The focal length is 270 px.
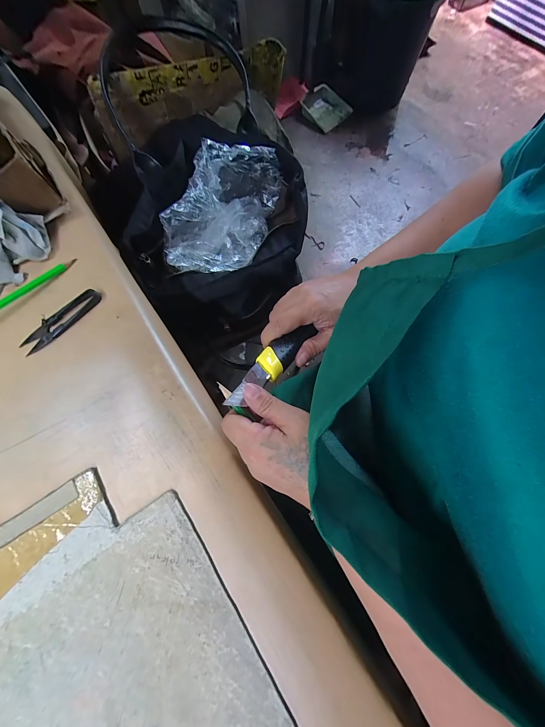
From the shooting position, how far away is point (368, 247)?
1350mm

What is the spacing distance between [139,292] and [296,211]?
0.286m

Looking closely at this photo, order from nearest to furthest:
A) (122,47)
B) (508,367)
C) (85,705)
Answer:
1. (508,367)
2. (85,705)
3. (122,47)

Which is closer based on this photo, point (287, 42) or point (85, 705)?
point (85, 705)

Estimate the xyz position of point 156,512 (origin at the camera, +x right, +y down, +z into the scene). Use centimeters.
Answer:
(-10.4, 13.3, 24.0)

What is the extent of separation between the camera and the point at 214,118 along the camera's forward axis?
47.7 cm

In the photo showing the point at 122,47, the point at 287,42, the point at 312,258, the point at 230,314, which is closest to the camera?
the point at 230,314

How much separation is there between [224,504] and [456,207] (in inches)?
13.86

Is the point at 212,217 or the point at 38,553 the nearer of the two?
the point at 38,553

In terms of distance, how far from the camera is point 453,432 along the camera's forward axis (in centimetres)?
12.8

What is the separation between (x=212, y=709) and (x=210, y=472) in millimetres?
163

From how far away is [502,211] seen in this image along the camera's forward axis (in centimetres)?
13.1

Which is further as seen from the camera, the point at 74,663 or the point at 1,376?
the point at 1,376

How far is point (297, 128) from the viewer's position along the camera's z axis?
1.547m

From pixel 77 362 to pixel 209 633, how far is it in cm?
27.8

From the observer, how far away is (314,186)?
4.786 feet

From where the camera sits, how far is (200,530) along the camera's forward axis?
0.236m

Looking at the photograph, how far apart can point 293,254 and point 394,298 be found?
0.334m

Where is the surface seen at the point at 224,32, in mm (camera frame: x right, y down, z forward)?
(-246, -1703, 1384)

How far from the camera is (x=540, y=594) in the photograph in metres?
0.094

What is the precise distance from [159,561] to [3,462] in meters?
0.179

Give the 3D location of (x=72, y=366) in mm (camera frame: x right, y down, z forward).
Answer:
(-213, 3, 287)

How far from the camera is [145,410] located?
26.5cm
